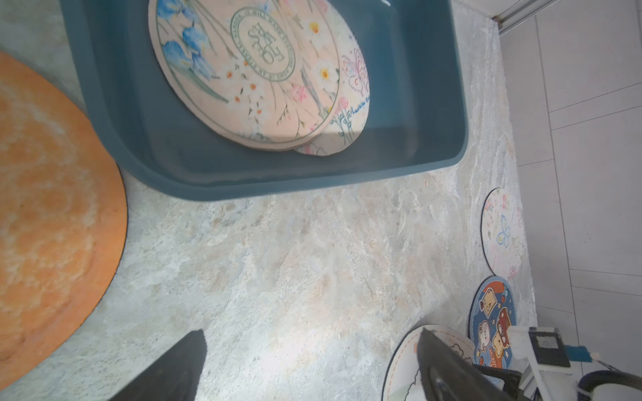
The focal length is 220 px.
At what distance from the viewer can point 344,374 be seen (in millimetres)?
251

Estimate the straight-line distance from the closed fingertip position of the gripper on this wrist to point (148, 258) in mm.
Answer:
147

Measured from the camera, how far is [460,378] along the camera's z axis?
0.218ft

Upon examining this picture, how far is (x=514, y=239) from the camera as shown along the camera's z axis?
0.474 m

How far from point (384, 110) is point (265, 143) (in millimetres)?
177

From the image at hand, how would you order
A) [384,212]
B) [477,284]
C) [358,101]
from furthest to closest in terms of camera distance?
[477,284] > [384,212] > [358,101]

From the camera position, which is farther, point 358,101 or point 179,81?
point 358,101

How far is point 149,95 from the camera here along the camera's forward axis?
174 millimetres

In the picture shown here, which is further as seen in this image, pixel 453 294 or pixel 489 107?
pixel 489 107

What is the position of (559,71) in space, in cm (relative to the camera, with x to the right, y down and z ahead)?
(50.8, -26.2, 46.4)

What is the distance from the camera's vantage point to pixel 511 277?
1.514 ft

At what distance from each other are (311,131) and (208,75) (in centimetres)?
10.0

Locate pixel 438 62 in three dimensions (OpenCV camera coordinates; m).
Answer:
(0.154, -0.168, 0.279)

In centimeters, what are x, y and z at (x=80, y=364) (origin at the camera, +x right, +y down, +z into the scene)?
(-15.7, 9.9, 14.9)

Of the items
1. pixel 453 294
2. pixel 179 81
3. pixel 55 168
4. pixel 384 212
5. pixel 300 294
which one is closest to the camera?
pixel 55 168

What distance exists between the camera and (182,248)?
181mm

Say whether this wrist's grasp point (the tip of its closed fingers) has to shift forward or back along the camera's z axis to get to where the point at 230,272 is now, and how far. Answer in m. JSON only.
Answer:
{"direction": "forward", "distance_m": 0.103}

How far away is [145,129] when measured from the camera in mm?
171

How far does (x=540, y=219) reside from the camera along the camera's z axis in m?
0.521

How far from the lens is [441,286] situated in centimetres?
34.5

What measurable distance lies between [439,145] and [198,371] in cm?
31.4

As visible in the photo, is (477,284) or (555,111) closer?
(477,284)

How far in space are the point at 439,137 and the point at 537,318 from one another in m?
0.589

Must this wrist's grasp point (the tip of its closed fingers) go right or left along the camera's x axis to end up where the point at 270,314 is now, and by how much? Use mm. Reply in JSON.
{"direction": "left", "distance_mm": 42}

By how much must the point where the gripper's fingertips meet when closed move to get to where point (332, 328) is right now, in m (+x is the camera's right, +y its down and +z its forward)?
(0.019, 0.076, 0.151)

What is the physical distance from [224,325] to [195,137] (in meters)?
0.152

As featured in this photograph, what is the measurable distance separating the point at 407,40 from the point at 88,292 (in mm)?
414
